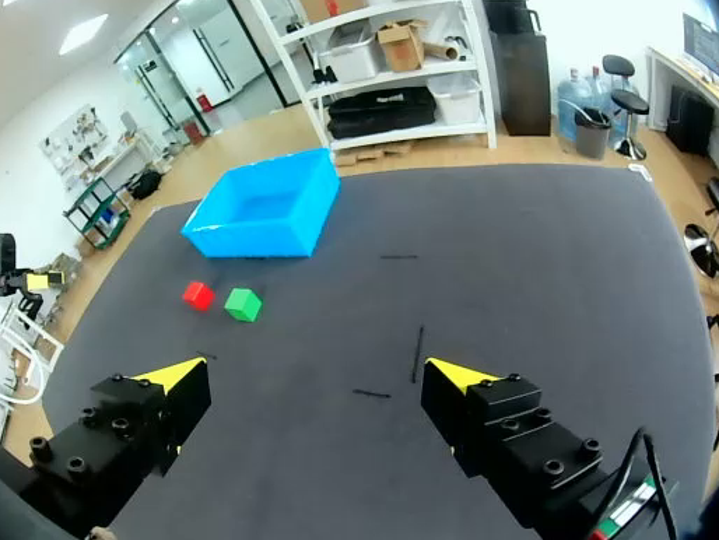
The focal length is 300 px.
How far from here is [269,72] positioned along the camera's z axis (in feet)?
9.804

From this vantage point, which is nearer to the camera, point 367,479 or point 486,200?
point 367,479

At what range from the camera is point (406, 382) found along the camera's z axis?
0.843 ft

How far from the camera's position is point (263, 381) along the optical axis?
297mm

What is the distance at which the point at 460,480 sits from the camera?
7.29 inches

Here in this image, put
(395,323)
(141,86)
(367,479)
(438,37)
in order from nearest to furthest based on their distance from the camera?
(367,479)
(395,323)
(438,37)
(141,86)

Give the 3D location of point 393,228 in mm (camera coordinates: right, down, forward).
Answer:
(45, -54, 386)

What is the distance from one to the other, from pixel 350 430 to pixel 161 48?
15.994ft

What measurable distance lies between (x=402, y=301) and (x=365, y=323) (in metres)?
0.045

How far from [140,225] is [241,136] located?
5.252ft

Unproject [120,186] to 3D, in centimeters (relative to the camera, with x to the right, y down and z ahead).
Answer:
(-343.1, -121.3, 315.2)

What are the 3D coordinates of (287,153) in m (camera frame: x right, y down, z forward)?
(-0.594, -0.991, 2.318)

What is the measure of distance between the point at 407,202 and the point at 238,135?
3.539 meters

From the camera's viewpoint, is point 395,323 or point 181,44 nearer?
point 395,323

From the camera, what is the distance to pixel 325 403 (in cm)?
26.4

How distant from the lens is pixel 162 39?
2.504 m

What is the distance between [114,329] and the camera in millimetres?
431

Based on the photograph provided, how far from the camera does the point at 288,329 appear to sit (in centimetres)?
33.3

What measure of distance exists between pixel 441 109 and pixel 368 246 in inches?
62.57

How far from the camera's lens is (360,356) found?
0.944ft

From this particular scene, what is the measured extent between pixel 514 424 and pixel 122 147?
508.4cm

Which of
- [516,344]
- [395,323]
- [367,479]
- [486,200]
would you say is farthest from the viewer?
[486,200]

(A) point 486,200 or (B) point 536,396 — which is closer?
(B) point 536,396
